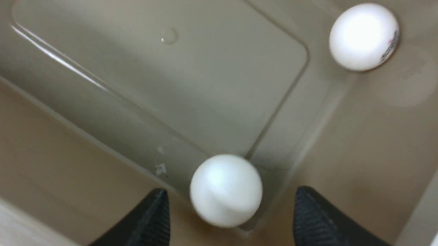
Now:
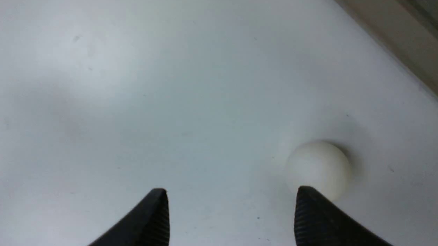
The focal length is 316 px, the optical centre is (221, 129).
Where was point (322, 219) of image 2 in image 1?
on the gripper
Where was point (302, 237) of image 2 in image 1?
on the gripper
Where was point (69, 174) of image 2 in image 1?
out of view
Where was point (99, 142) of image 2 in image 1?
out of view
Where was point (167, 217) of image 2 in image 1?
on the gripper
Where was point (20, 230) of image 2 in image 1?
out of view
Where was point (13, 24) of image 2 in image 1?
out of view
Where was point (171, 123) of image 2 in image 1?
out of view
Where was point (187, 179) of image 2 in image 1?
out of view
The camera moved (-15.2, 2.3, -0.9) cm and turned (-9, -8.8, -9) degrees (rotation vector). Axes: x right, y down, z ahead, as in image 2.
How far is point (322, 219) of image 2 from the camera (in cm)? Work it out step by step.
Same point in image 1: it moves with the camera, so can't triangulate
Depth by eye ≈ 9.1 cm
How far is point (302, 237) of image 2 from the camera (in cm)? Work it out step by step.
Same point in image 1: it moves with the camera, so can't triangulate
Depth by eye ≈ 10.9 cm
